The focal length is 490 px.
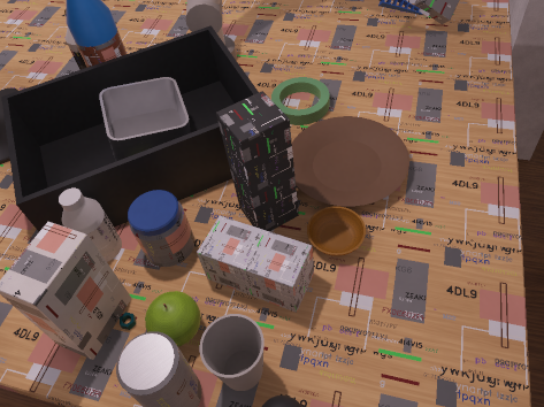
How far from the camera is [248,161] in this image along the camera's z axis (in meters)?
0.607

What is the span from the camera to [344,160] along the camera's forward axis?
80.7 cm

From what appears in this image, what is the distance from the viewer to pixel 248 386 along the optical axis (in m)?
0.593

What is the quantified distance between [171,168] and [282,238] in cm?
21.4

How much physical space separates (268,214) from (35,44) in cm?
79.0

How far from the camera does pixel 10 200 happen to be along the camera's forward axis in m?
0.833

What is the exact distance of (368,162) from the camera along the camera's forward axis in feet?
2.622

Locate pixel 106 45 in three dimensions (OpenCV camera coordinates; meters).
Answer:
(-0.286, -0.274, 0.834)

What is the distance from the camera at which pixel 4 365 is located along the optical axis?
0.655 m

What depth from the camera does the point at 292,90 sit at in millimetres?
922

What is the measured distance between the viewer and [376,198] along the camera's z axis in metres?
0.734

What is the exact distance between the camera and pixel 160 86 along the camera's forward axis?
83.2cm

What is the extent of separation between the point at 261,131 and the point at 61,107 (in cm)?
46.8

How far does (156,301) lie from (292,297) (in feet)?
0.561

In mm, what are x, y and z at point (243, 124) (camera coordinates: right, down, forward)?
(-35, -96, 593)

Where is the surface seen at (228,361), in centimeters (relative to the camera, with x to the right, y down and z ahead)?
(-5.5, 19.9, 62.4)

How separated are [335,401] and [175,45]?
64.4cm
